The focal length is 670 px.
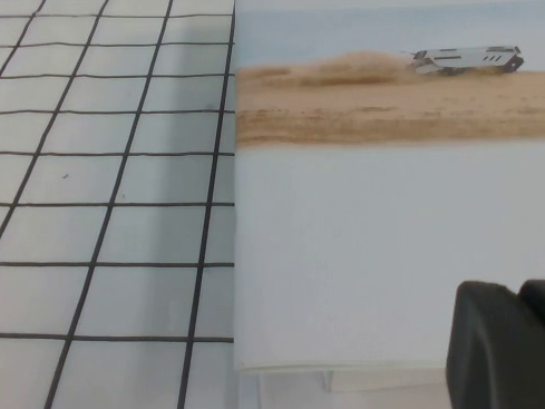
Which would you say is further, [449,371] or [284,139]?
[284,139]

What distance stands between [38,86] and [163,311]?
0.688 ft

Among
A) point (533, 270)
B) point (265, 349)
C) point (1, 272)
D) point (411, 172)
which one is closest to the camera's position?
point (265, 349)

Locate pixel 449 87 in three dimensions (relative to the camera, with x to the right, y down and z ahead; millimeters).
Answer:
(82, -54, 317)

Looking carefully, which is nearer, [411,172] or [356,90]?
[411,172]

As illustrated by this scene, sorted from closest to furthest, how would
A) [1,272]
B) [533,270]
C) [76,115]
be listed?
[533,270]
[1,272]
[76,115]

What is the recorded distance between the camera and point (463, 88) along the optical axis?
315mm

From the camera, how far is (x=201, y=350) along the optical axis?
0.268 m

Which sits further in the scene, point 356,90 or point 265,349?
point 356,90

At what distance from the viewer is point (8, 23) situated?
489 mm

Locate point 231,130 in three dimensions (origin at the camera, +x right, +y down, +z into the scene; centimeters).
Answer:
(-2.3, -4.2, 37.8)

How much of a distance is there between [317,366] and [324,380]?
44 millimetres

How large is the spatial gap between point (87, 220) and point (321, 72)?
135mm

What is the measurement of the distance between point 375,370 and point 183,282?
113mm

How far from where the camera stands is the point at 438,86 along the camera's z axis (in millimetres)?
318

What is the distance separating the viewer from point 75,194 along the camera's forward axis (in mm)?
343

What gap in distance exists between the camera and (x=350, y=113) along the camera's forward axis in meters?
0.302

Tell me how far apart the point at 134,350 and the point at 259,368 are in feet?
0.269

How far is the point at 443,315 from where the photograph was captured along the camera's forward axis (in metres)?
0.220

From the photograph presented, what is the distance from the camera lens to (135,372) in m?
0.262

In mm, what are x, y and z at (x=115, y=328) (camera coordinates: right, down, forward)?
(-65, 51, 279)

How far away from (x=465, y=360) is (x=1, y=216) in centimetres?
27.8

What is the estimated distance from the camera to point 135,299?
28.9cm
